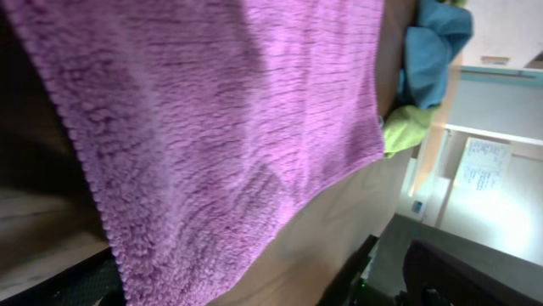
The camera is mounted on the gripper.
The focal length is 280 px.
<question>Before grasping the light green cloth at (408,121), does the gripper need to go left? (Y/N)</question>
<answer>N.</answer>
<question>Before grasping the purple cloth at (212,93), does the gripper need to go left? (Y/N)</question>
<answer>Y.</answer>
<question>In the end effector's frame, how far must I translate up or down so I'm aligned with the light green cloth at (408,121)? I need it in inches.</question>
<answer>3in down.</answer>
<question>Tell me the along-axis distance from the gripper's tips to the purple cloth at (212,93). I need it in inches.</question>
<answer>About 2in.</answer>
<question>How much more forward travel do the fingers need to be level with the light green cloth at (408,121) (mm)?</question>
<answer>About 335mm.</answer>
